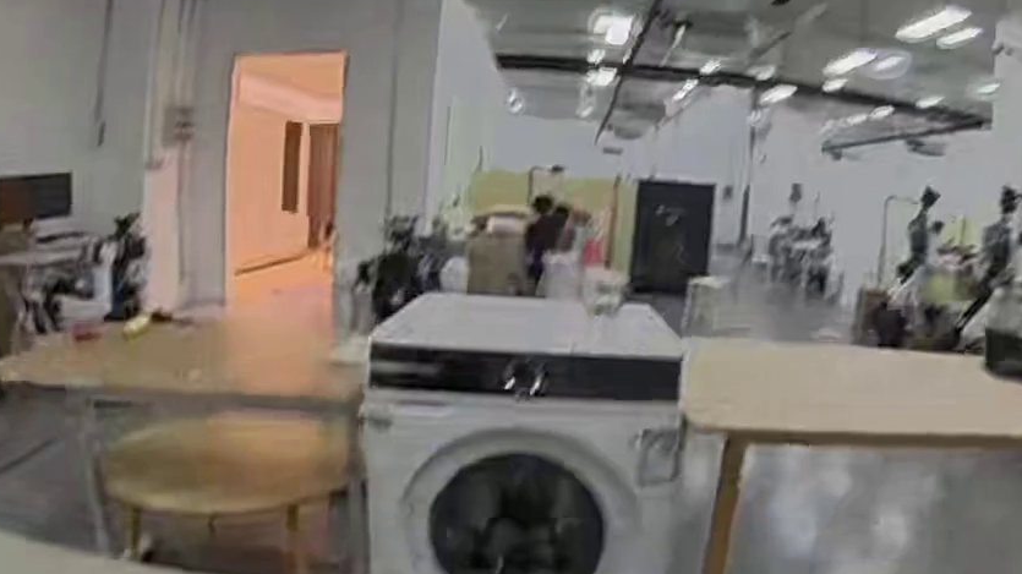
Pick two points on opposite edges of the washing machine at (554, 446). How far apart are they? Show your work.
Physical size ≈ 58.8 cm
Edges: (363, 440), (680, 451)
Size in the image = √((680 − 363)² + (451 − 440)²) = 317 px
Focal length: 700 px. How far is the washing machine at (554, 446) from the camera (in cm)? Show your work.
Depth = focal length × physical size ÷ size in the image = 700 × 58.8 ÷ 317 = 129.8 cm
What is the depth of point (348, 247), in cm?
588.3
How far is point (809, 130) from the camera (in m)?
7.989
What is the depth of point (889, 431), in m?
1.245
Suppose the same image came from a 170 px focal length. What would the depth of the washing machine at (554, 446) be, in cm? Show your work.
Depth = focal length × physical size ÷ size in the image = 170 × 58.8 ÷ 317 = 31.5 cm
